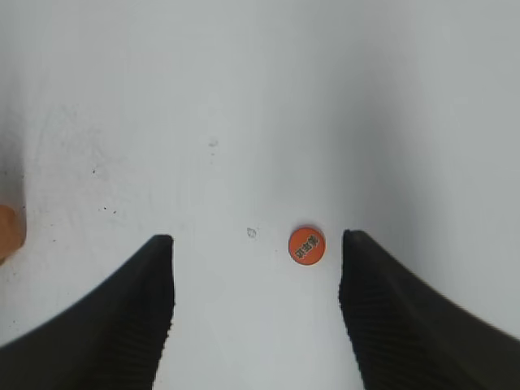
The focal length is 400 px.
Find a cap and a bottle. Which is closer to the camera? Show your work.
Cap: pixel (306, 246), depth ≈ 31.1 cm
Bottle: pixel (7, 232), depth ≈ 34.7 cm
Depths: 31.1 < 34.7
Closer: cap
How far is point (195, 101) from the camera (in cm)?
34.6
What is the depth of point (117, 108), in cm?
35.6
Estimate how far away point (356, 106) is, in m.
0.325
